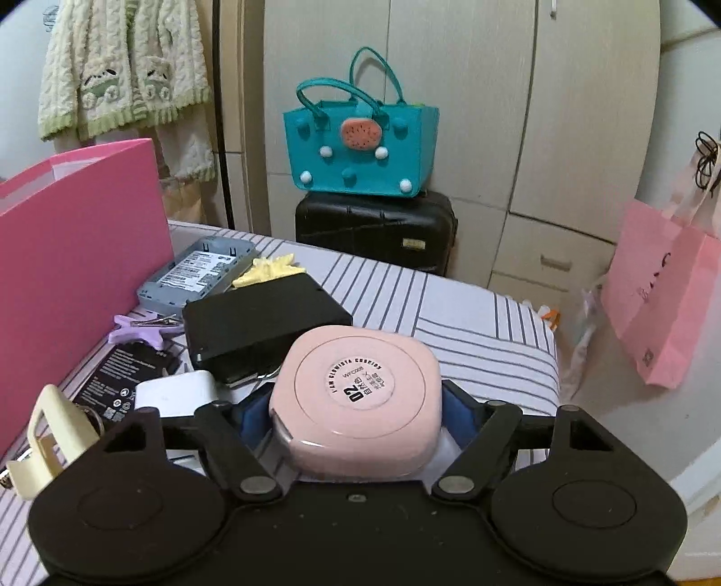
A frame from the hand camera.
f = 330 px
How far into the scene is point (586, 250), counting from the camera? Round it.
About 30 in.

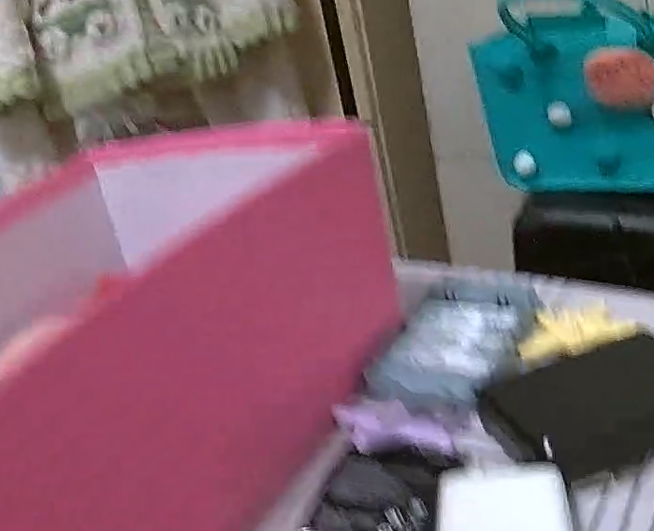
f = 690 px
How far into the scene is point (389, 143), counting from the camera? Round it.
About 51 in.

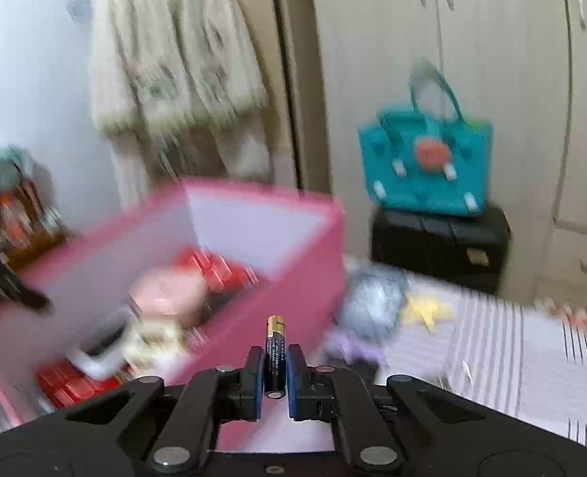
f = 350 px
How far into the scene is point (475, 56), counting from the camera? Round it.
About 29 in.

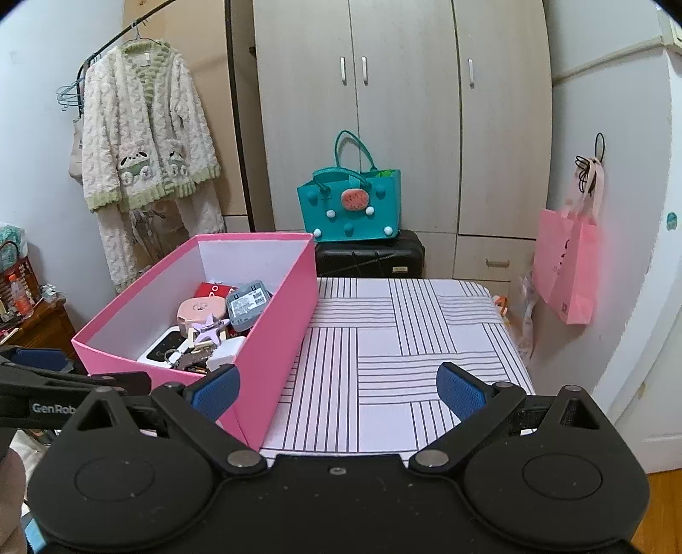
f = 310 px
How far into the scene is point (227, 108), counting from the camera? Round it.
About 43 in.

